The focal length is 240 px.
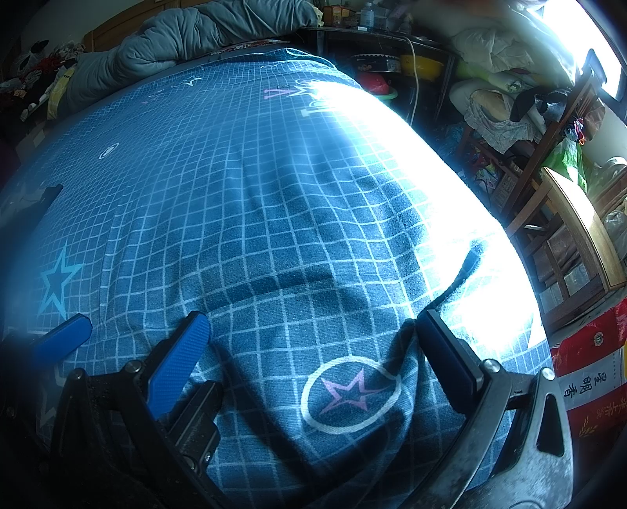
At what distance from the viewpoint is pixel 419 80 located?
2.939 ft

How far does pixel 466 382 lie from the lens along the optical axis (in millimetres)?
62

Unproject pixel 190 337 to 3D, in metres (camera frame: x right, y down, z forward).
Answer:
(-0.052, 0.035, 0.092)

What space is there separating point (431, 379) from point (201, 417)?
99mm

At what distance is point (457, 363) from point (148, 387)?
0.354ft

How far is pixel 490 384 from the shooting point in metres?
0.05

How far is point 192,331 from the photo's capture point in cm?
9.4

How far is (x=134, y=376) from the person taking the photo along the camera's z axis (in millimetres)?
60

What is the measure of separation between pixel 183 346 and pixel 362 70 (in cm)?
120.2

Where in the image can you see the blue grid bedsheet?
(234, 188)

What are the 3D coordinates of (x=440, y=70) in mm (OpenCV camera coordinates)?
(677, -973, 830)

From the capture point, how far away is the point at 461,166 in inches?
36.56

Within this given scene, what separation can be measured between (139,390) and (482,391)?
11.3cm

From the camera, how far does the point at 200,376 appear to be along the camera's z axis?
0.319 ft

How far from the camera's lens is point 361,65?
819 millimetres
